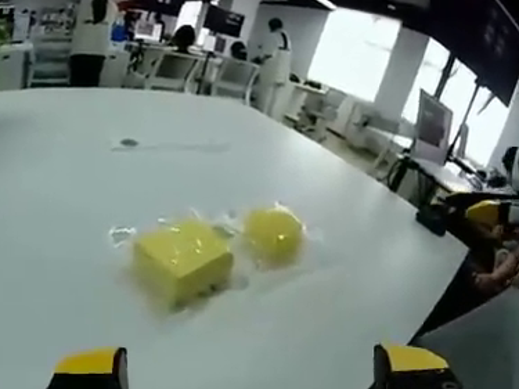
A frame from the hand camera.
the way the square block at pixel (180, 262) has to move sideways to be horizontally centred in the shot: right.
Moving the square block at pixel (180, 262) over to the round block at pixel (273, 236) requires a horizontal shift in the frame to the right.
